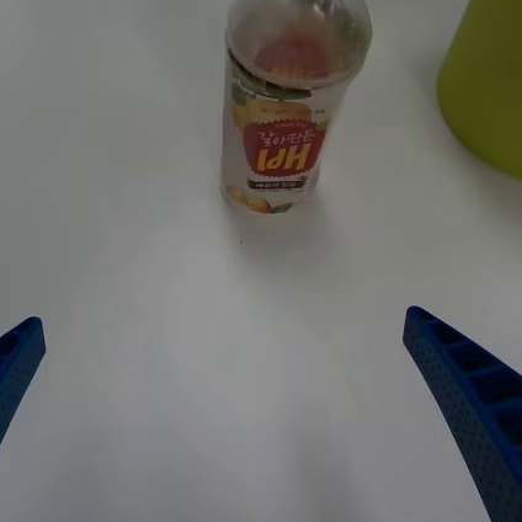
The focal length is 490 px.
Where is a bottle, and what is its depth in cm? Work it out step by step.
Location: (293, 44)
Opposite edges: (228, 17), (359, 68)
Span in pixels = sqrt((359 - 228)**2 + (68 - 17)**2) = 141 px
True span ~ 6.2 cm
Depth = focal length * true span / span in pixels = 490 * 6.2 / 141 = 21.5 cm
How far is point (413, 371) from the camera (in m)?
0.288
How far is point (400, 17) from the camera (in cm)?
43.6
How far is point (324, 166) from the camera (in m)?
0.355
